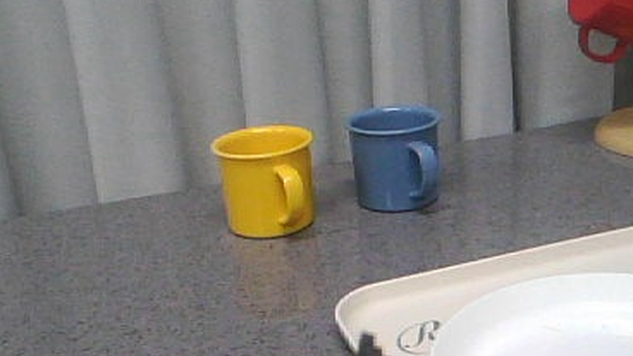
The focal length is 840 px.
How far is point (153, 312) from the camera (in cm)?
53.9
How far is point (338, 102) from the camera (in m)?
0.793
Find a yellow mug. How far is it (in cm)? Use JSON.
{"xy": [264, 160], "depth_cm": 60.5}
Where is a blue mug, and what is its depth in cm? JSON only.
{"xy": [394, 140], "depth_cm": 63.7}
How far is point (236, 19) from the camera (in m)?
0.729
